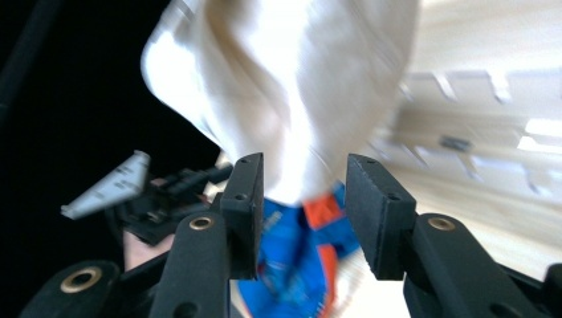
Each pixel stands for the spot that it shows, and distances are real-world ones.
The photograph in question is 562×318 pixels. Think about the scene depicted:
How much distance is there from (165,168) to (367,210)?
50.18 inches

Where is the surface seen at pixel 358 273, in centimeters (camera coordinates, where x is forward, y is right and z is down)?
(28.0, 7.6, 11.2)

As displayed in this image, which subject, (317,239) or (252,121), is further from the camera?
(317,239)

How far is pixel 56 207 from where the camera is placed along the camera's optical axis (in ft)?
3.389

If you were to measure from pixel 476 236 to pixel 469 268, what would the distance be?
0.205 m

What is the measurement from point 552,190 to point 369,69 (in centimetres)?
15.5

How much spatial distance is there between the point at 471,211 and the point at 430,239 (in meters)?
0.206

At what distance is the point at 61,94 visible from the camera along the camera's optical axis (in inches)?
38.40

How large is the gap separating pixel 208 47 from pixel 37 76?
110.0 cm

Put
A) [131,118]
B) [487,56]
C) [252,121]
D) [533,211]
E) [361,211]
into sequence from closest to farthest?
[361,211] < [252,121] < [533,211] < [487,56] < [131,118]

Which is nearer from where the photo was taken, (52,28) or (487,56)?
(487,56)

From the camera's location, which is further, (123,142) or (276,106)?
(123,142)

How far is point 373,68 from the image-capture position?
17.0 cm

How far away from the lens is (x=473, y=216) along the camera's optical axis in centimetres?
22.6

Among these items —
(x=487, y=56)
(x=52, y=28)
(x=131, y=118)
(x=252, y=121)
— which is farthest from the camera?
(x=131, y=118)

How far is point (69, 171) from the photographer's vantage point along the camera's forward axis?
1.036 meters

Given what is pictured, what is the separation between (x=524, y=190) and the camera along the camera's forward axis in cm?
20.8

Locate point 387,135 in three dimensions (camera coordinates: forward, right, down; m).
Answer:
(0.307, 0.114, -0.024)

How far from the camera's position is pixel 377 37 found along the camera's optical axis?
0.539 ft

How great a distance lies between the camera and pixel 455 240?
0.062m

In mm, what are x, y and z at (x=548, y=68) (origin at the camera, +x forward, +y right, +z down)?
(224, 209, -71)

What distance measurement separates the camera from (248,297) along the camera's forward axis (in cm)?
32.0
